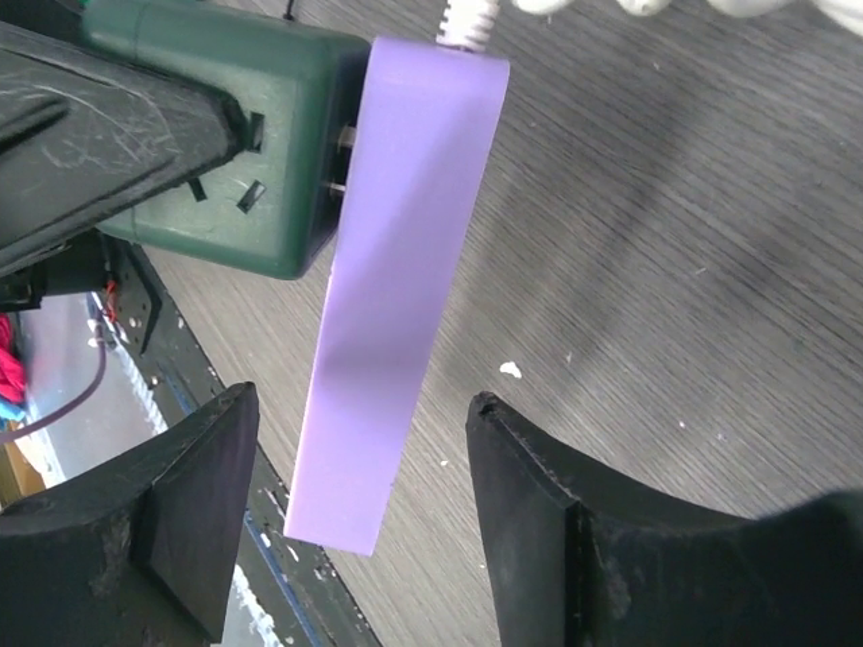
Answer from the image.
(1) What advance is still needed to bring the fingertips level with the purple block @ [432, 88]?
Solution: About 3.6 cm along the axis.
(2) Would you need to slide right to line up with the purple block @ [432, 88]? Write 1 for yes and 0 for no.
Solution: 1
